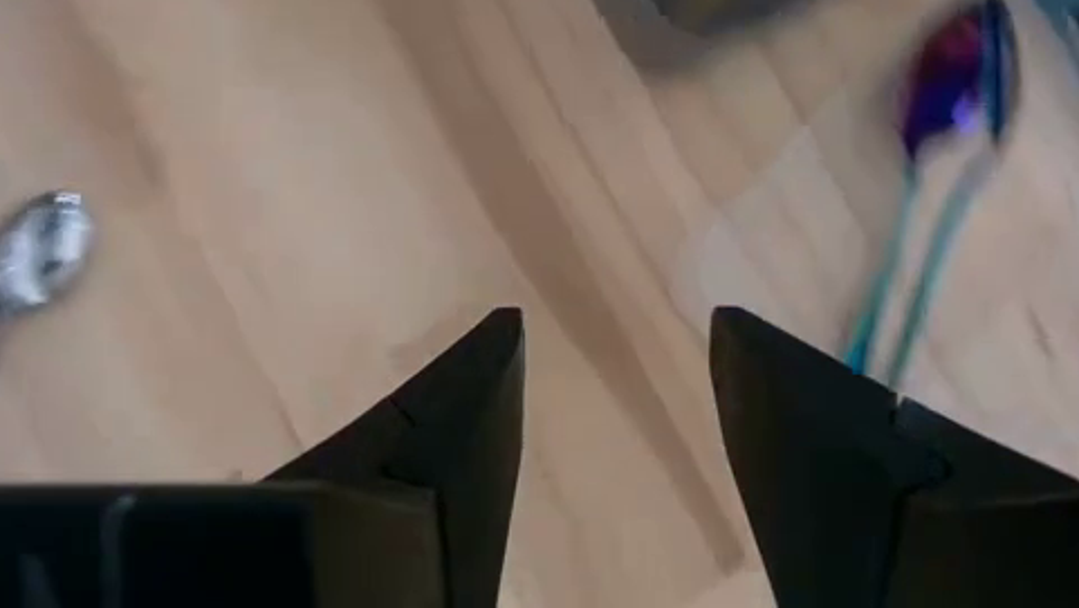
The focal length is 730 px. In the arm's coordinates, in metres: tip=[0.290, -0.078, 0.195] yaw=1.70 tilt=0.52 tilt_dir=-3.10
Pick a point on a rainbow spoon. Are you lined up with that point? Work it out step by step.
Rainbow spoon: pixel (943, 104)
Where the gripper would land: (557, 325)
Error right in the image ≈ 0.163 m
Error up in the image ≈ 0.093 m
Image right, in the arm's axes = (cos(yaw), sin(yaw)) = (cos(1.70), sin(1.70)) = (-0.129, 0.992)
Image up, in the arm's axes = (-sin(yaw), cos(yaw)) = (-0.992, -0.129)
Move = error right · image right + error up · image up = 0.163 · (-0.129, 0.992) + 0.093 · (-0.992, -0.129) = (-0.113, 0.150) m
Goal = tip + move = (0.290, -0.078) + (-0.113, 0.150) = (0.177, 0.072) m
Distance to move = √((-0.113)² + 0.150²) = 0.188 m
Lined up (within 0.02 m)? 0.188 ≥ 0.02, so no
